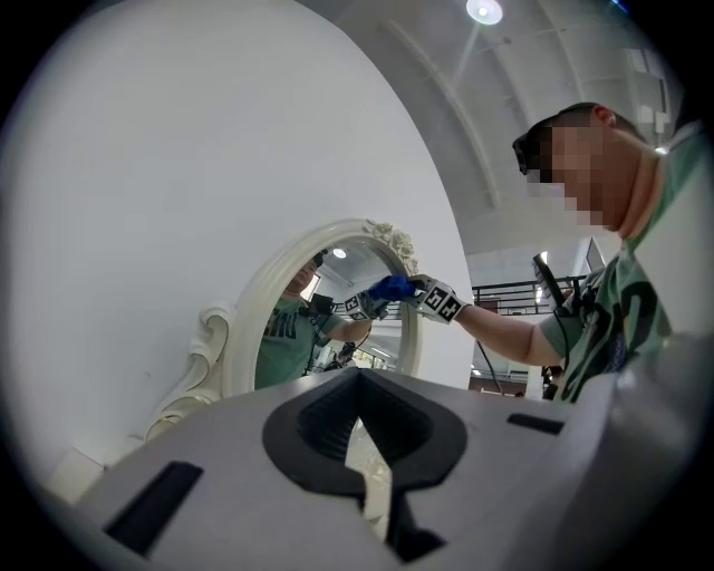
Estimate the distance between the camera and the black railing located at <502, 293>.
353 centimetres

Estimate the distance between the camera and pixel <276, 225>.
30 centimetres

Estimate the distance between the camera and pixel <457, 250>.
128 centimetres

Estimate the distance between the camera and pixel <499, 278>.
456 centimetres

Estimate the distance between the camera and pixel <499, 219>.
378 centimetres

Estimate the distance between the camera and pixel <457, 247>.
129 centimetres

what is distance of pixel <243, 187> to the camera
26 centimetres

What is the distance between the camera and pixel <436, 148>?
335 centimetres

